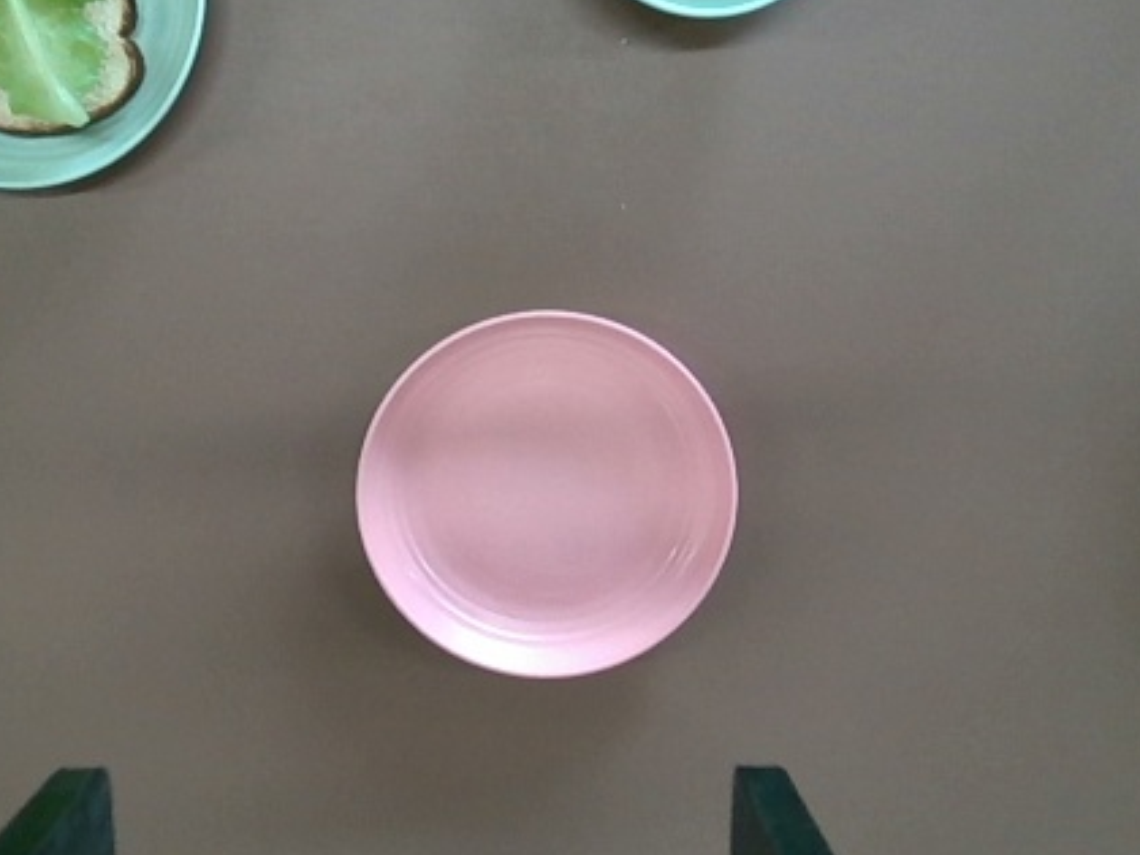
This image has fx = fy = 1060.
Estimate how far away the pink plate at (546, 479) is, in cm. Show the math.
Physical size ≈ 19.6 cm
Opposite edges: (415, 624), (676, 363)
Size in the image = √((676 − 415)² + (624 − 363)²) = 369 px
Depth = focal length × physical size ÷ size in the image = 1060 × 19.6 ÷ 369 = 56.3 cm
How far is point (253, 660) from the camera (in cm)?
59.2
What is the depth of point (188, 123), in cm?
54.2
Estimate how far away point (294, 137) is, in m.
0.54
